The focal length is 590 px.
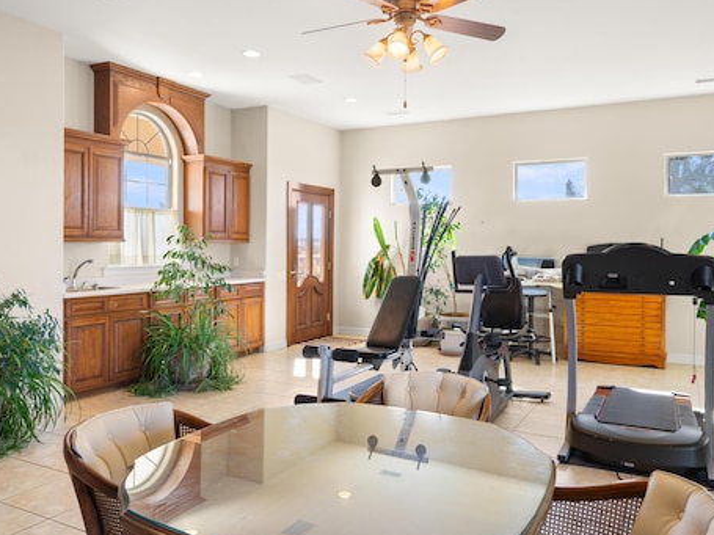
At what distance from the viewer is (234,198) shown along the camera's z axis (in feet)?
23.7

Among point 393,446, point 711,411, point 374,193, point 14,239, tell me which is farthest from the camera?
point 374,193

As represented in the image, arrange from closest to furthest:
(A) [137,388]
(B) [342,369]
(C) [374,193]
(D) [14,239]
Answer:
1. (D) [14,239]
2. (A) [137,388]
3. (B) [342,369]
4. (C) [374,193]

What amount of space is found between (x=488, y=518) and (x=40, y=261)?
438 centimetres

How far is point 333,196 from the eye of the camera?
8.78 meters

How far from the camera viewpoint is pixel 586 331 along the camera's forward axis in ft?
22.7

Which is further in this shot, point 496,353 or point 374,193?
point 374,193

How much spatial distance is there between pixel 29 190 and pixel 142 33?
1.55 metres

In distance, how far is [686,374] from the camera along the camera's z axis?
629 centimetres

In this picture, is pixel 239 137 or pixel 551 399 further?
pixel 239 137

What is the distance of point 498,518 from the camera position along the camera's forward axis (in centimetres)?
148

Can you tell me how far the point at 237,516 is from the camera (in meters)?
1.49

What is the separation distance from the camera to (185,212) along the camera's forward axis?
6922mm

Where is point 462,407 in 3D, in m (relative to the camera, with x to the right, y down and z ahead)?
(0.46, 0.61, 2.61)

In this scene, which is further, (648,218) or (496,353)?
(648,218)

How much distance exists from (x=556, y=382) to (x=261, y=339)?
11.5ft

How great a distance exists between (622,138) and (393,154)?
10.1 feet

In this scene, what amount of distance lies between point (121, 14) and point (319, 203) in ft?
14.2

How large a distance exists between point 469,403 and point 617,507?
927mm

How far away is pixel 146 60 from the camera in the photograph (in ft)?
18.3

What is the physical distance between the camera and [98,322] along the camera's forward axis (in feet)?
17.4

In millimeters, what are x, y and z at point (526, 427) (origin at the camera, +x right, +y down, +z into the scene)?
(1271, 1195, 4465)

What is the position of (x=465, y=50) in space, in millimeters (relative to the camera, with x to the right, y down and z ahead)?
(965, -1930, 5164)
